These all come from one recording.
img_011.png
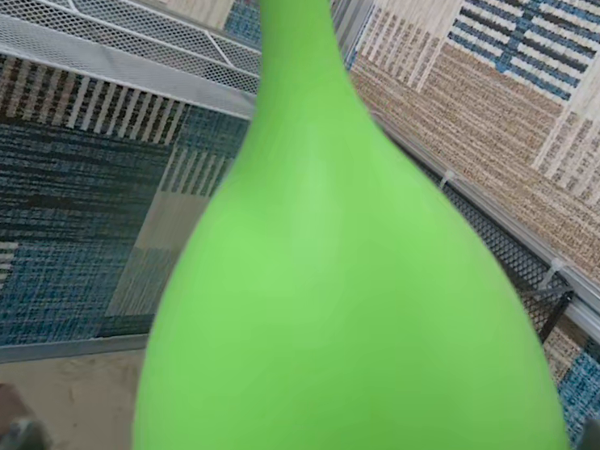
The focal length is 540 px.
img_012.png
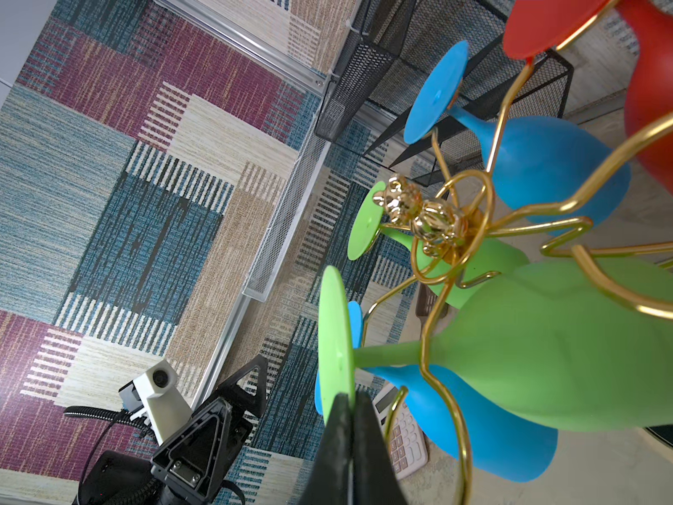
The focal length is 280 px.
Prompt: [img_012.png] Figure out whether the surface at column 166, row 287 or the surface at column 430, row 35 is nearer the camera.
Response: the surface at column 430, row 35

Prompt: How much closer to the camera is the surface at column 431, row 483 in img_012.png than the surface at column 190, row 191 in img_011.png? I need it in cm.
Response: 27.1cm

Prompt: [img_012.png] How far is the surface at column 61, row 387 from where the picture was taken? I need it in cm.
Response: ~61.6cm

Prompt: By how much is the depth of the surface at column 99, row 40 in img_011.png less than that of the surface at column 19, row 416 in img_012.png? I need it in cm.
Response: 10.6cm

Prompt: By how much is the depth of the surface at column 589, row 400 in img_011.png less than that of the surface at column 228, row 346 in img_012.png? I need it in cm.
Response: 18.5cm

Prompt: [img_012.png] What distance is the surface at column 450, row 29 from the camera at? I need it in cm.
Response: ~44.2cm

